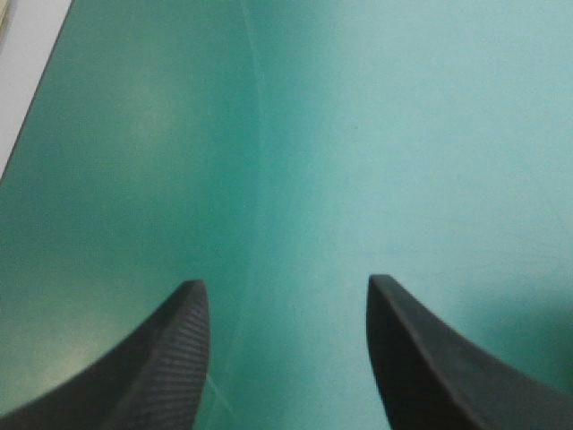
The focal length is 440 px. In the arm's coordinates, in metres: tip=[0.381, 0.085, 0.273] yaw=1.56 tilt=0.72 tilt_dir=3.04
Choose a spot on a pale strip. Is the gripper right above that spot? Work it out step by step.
Pale strip: at (13, 54)
Going straight down, the gripper lands at: (267, 337)
Gap right in the picture ≈ -0.209 m
Gap up in the picture ≈ 0.236 m
Picture right, in the arm's axes = (cos(yaw), sin(yaw)) = (cos(1.56), sin(1.56)) = (0.011, 1.000)
Picture up, in the arm's axes = (-sin(yaw), cos(yaw)) = (-1.000, 0.011)
Move = gap right * picture right + gap up * picture up = -0.209 * (0.011, 1.000) + 0.236 * (-1.000, 0.011) = (-0.238, -0.206) m
Goal = tip + move = (0.381, 0.085) + (-0.238, -0.206) = (0.143, -0.121) m
Length of the move = sqrt((-0.238)^2 + (-0.206)^2) = 0.315 m
Lined up (within 0.02 m)? 0.315 >= 0.02, so no
